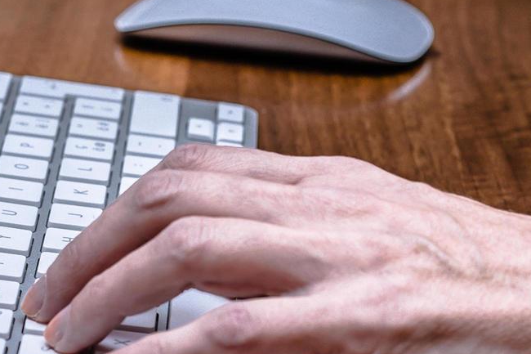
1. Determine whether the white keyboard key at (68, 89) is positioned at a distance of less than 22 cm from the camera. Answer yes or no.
no
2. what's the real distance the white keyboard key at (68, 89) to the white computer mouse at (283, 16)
roughly 9.7 cm
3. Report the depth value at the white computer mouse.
roughly 57.4 cm
